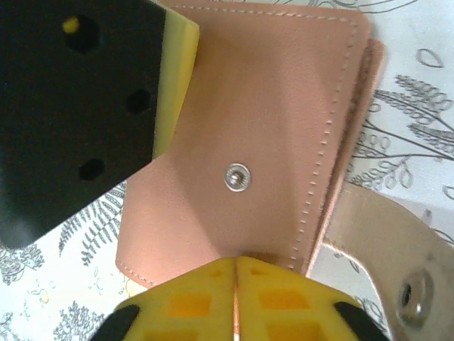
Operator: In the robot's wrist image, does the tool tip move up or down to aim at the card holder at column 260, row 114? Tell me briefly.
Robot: Nudge it up.
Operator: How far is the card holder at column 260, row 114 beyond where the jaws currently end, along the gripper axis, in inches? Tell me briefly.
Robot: The card holder at column 260, row 114: 0.6 in.
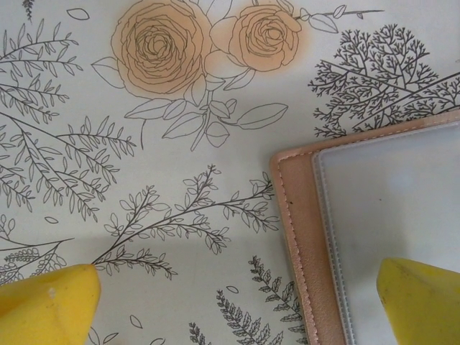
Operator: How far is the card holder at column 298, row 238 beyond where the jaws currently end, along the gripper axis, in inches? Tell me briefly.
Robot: The card holder at column 298, row 238: 0.7 in.
